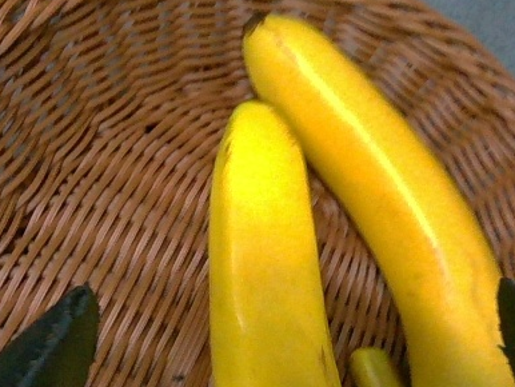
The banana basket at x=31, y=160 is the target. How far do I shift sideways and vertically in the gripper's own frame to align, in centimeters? Move the gripper 8.6cm left and 2.4cm down.
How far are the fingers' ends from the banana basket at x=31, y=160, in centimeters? Around 13.5cm to the banana basket at x=31, y=160.
